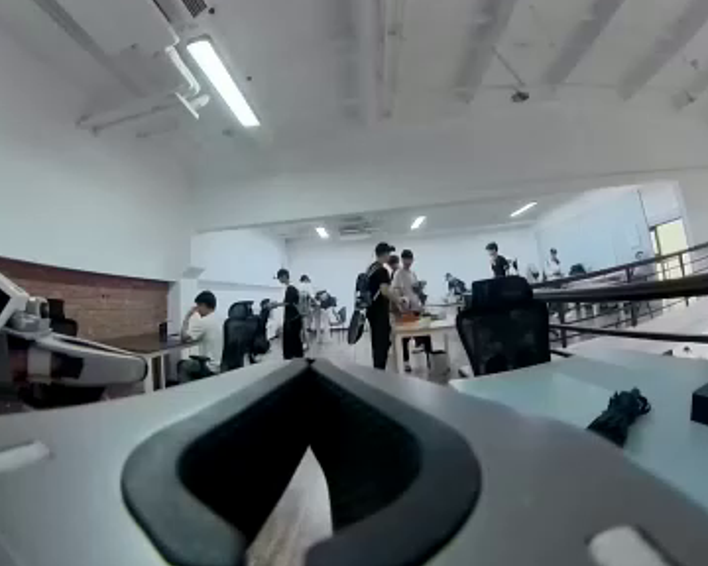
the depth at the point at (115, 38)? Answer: About 1.06 meters
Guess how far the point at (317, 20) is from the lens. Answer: About 1.91 meters
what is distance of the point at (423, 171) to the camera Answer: About 3.54 meters
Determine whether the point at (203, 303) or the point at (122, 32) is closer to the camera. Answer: The point at (122, 32)
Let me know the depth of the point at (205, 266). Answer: About 4.03 meters
